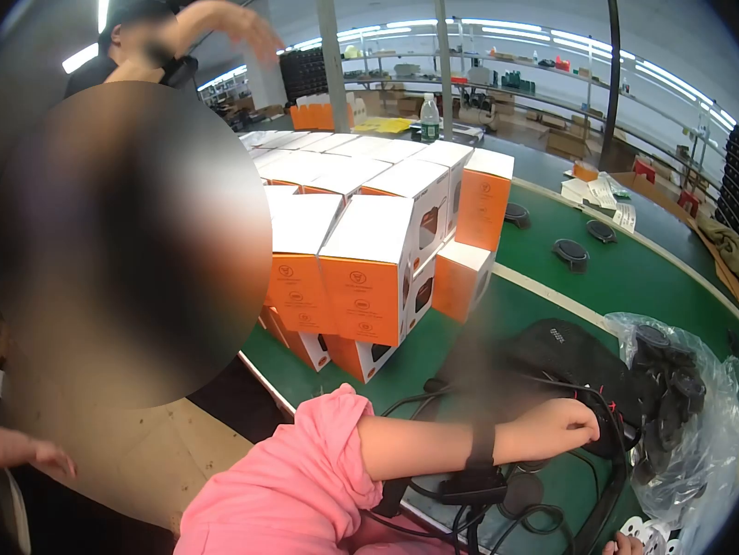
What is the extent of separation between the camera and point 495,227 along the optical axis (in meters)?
0.346

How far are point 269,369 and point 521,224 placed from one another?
0.620m

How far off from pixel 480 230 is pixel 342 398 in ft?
0.867

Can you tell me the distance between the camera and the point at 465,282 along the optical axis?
0.376 m

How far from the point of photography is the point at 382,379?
0.391 meters

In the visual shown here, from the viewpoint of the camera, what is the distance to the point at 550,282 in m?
0.468

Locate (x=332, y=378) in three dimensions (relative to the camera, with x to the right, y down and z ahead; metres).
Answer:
(-0.052, 0.143, 0.383)

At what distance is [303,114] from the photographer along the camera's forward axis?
1.344 meters

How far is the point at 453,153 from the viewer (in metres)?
0.363

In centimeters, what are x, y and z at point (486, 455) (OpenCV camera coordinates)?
(11.5, 17.1, 21.9)

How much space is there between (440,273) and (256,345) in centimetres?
31.3

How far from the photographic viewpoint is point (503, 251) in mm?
549

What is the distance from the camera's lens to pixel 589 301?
417 millimetres

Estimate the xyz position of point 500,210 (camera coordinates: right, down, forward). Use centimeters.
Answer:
(16.8, -8.5, 32.9)

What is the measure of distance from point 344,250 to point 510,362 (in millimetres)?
255

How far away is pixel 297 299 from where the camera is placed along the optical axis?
0.257 metres

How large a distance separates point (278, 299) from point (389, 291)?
0.361 feet

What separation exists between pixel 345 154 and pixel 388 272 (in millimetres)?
242
